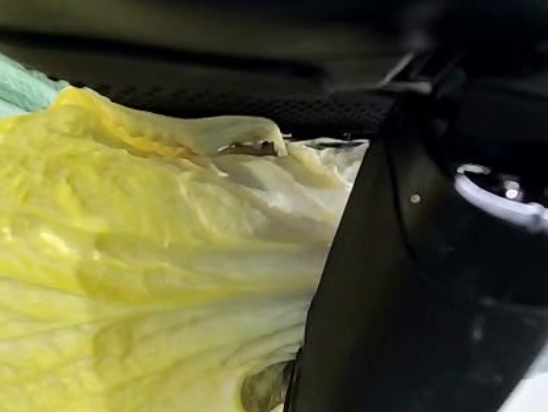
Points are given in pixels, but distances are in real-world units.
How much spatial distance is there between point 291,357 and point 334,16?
2.67 inches

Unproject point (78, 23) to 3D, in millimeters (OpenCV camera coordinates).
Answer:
(-22, -21, 49)

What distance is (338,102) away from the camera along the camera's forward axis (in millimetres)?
72

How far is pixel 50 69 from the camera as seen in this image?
0.068 m

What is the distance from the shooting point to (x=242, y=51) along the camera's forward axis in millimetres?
51

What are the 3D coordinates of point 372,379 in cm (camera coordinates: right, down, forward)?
(1.5, 2.7, 6.0)

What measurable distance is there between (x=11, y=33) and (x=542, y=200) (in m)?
0.074

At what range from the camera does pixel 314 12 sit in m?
0.047

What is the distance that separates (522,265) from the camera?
0.042 metres

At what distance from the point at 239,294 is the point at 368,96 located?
4.7cm

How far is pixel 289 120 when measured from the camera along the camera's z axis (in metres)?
0.082

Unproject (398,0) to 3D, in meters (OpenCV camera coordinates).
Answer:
(0.014, -0.022, 0.045)

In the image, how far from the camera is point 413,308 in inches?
2.05

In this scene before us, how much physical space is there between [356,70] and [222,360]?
6.4 cm

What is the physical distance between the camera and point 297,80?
0.200ft

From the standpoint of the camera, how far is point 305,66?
58 mm

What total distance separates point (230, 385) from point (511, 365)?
0.059m

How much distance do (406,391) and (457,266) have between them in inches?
0.90
